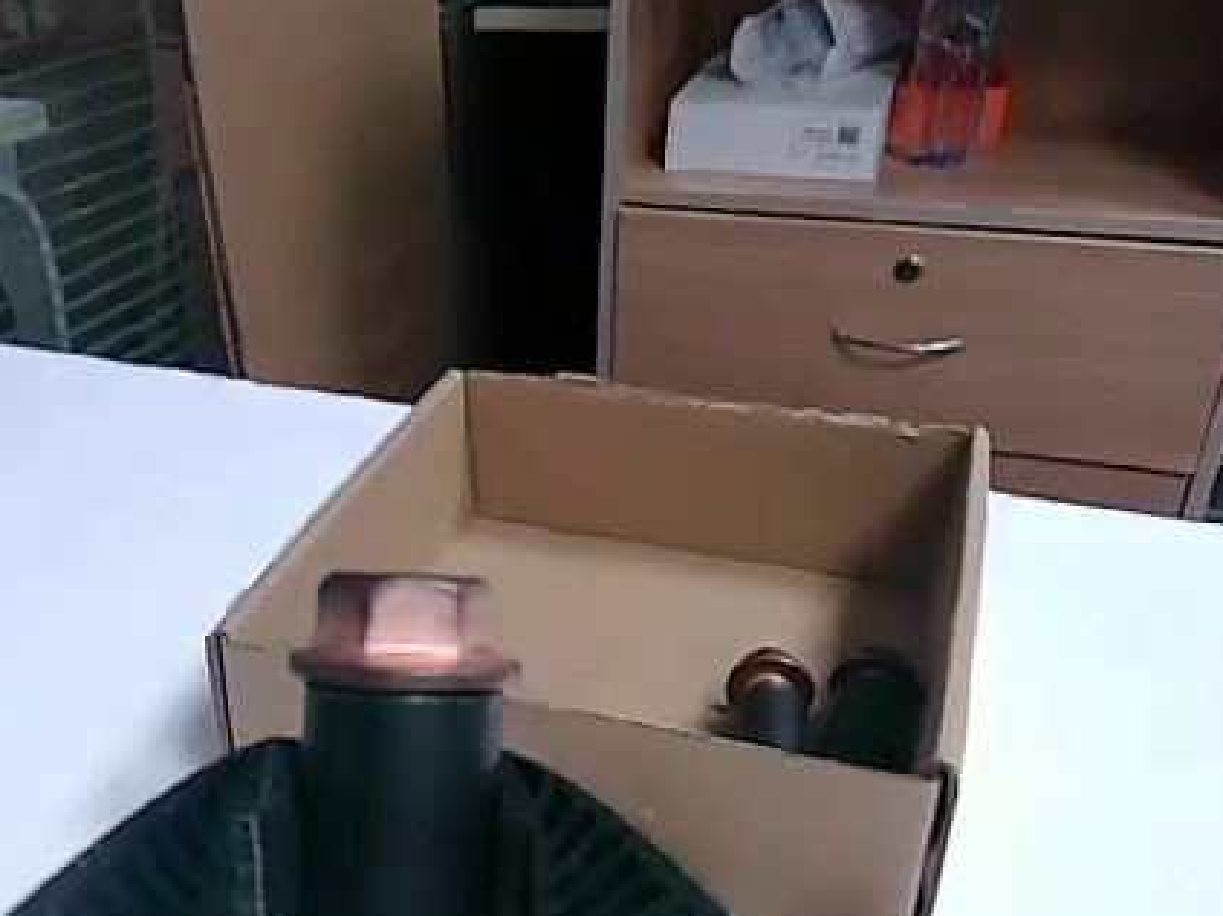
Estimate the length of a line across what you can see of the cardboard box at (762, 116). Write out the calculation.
True size ~ 18.8 cm
Edge pixels: (670, 112), (887, 123)
Size in the image = sqrt((887 - 670)**2 + (123 - 112)**2) = 217 px
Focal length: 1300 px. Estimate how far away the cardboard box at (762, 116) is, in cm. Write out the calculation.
Depth = focal length * true size / size in the image = 1300 * 18.8 / 217 = 112.6 cm
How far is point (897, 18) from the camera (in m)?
1.233
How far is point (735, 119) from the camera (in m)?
1.159
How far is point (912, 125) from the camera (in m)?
1.163
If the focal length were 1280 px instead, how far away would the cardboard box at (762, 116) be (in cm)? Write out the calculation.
Depth = focal length * true size / size in the image = 1280 * 18.8 / 217 = 110.9 cm
